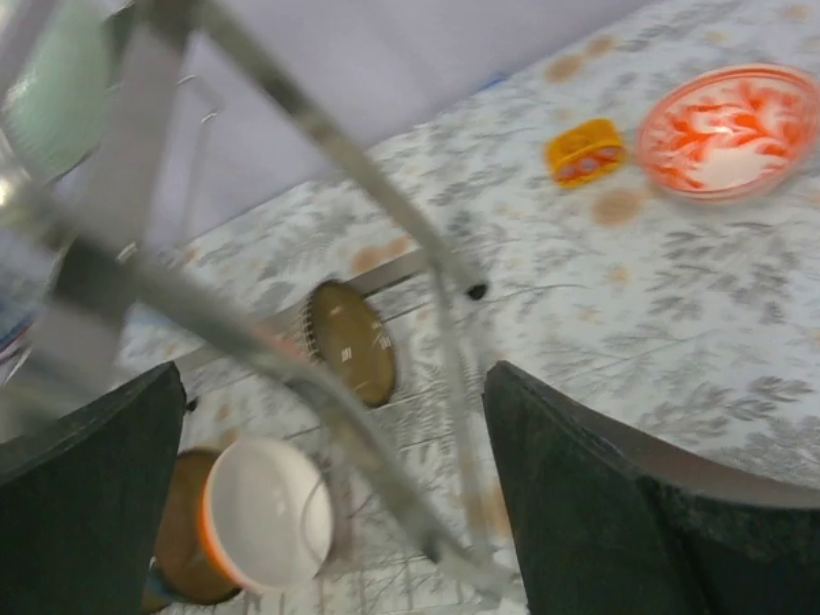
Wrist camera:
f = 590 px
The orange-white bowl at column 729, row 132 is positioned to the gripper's right.
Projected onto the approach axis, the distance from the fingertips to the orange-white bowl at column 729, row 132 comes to 0.286m.
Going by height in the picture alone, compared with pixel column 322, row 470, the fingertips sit higher.
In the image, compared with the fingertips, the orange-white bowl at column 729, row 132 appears higher.
